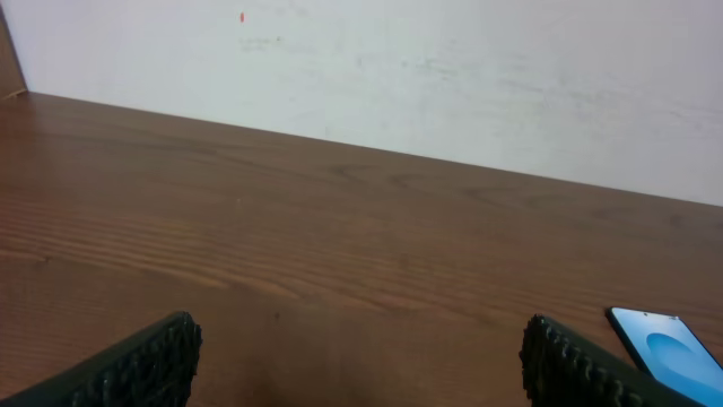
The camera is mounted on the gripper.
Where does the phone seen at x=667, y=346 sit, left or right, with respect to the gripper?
Right

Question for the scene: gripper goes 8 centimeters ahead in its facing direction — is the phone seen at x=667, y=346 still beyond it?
Yes

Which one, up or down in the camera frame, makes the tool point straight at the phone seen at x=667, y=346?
Down

